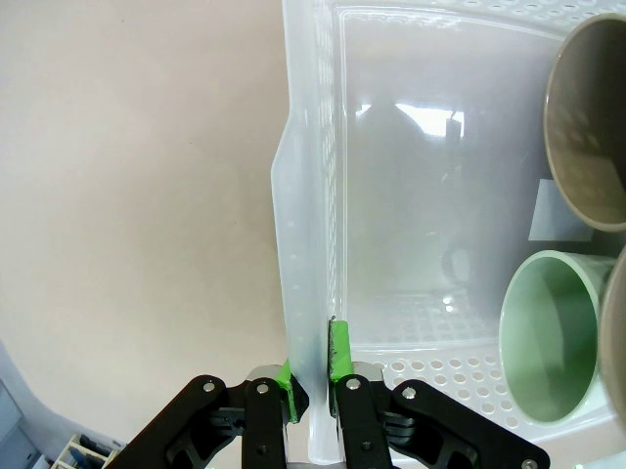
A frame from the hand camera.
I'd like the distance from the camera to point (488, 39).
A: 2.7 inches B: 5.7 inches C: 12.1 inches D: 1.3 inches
B
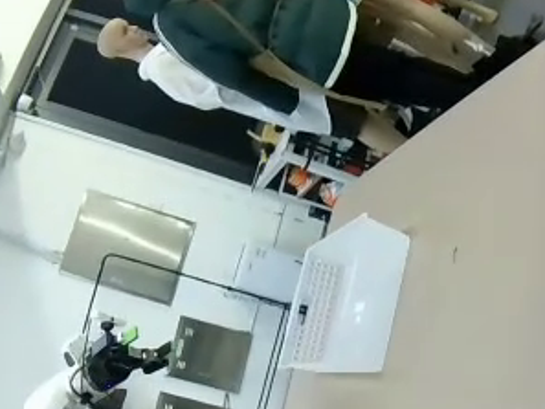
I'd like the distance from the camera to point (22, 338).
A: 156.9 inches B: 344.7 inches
A
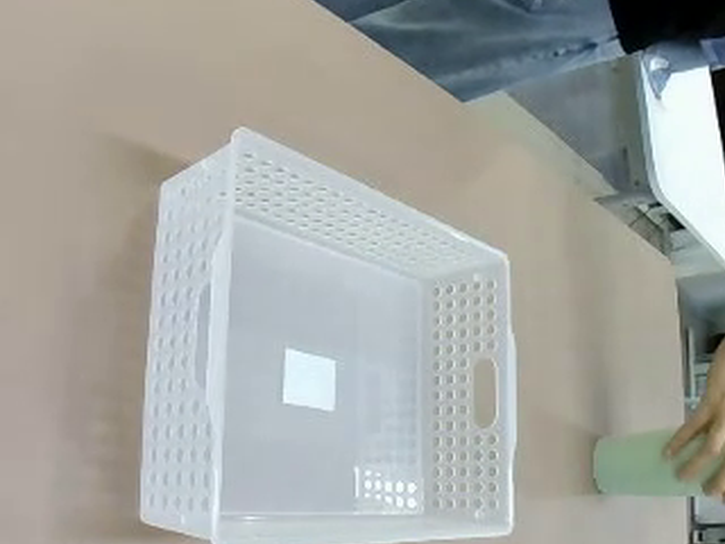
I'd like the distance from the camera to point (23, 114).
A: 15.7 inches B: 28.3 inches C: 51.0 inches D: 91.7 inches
A
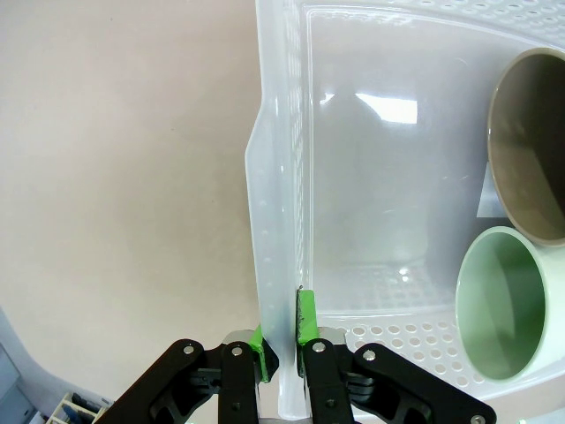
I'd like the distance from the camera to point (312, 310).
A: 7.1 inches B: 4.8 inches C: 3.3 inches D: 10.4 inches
B
